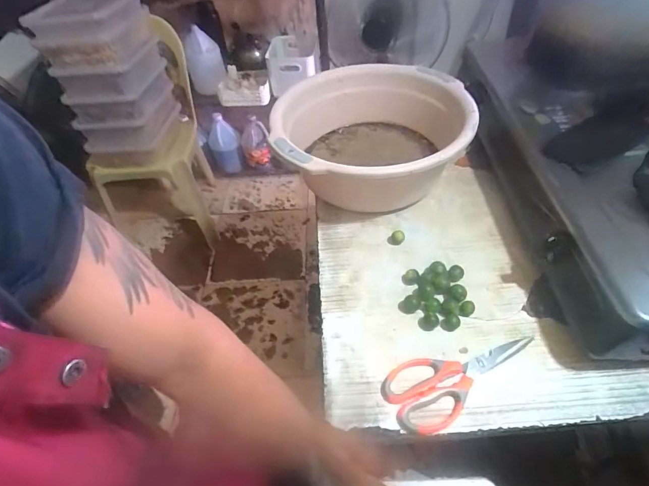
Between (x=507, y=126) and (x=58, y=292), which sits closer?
(x=58, y=292)

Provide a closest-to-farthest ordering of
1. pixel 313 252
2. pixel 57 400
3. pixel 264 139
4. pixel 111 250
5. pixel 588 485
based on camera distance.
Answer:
pixel 57 400
pixel 111 250
pixel 588 485
pixel 313 252
pixel 264 139

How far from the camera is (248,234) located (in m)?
1.870

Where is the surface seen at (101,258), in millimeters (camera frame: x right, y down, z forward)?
(-133, 9, 245)

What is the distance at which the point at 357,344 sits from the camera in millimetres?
546

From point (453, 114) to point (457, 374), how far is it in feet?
1.571

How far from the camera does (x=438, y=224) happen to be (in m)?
0.691

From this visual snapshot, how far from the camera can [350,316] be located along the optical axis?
0.574 meters

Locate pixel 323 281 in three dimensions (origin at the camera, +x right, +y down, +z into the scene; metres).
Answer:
(-0.001, 0.058, 0.616)

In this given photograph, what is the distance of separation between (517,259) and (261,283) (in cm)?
121.1

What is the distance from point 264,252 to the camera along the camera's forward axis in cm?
183.6

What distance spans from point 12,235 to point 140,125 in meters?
1.388

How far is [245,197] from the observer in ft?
6.762

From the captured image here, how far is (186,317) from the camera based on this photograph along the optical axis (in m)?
0.301

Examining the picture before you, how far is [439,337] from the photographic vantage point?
53.6cm

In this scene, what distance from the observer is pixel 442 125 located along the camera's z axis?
0.766m

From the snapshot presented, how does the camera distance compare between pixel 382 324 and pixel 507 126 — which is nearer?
pixel 382 324

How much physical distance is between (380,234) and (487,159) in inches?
11.33

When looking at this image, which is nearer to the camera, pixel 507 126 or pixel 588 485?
pixel 588 485

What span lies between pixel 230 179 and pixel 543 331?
1.893m

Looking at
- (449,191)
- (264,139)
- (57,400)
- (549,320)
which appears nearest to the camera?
(57,400)

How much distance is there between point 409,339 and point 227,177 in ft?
6.183

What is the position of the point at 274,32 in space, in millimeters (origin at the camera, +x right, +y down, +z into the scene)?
(-263, -1105, 2139)
